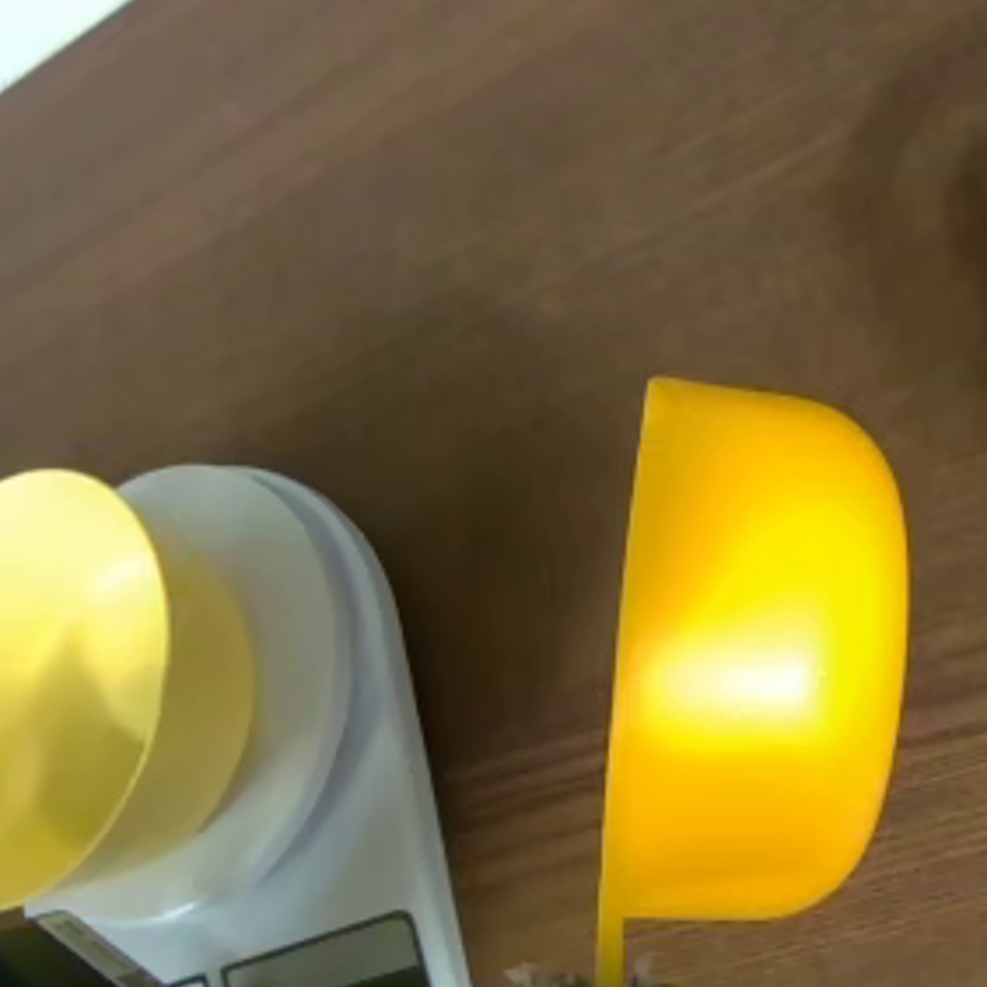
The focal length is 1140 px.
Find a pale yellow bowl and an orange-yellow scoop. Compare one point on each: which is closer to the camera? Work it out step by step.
Pale yellow bowl: pixel (54, 722), depth ~ 35.0 cm
Orange-yellow scoop: pixel (761, 621), depth ~ 9.3 cm
Comparison: 9.3 < 35.0
Closer: orange-yellow scoop
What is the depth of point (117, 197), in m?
0.47
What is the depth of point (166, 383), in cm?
42.9
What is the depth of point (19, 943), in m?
0.21
